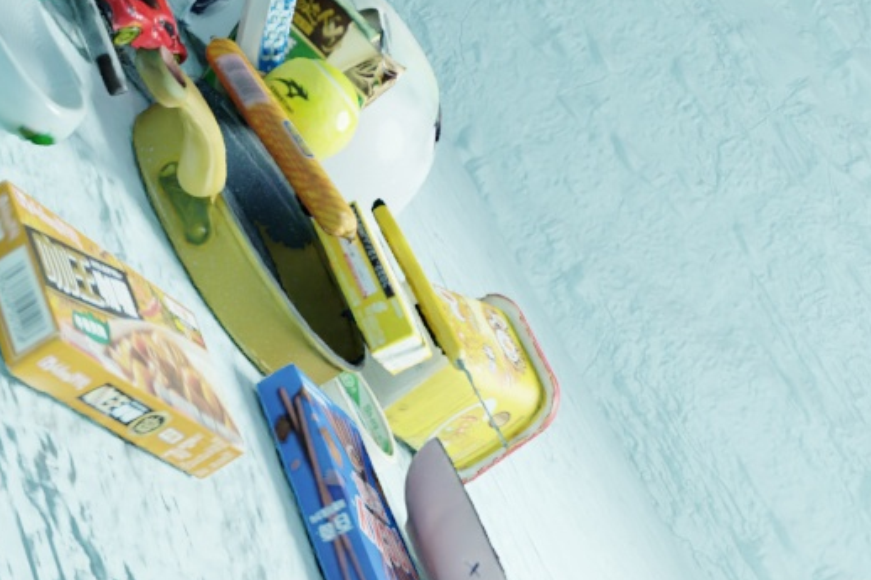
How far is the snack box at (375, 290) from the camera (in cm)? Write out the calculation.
Opposite edges: (351, 206), (419, 364)
True size: about 10.5 cm
Apparent size = sqrt((419 - 351)^2 + (364 - 206)^2) = 172 px
Focal length: about 1540 px
Depth = focal length * true size / apparent size = 1540 * 10.5 / 172 = 94.0 cm
